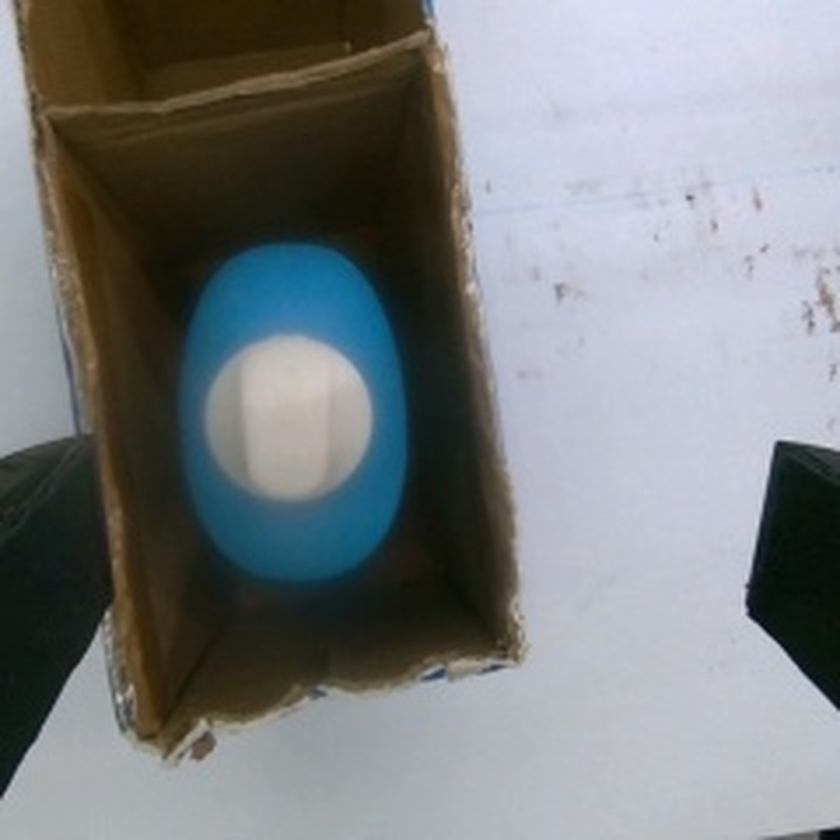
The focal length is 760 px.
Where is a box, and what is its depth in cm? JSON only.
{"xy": [243, 120], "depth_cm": 20.1}
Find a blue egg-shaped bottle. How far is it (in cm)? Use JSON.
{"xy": [292, 376], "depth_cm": 14.7}
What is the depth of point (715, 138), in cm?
35.4
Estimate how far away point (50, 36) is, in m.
0.193
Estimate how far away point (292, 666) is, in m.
0.207
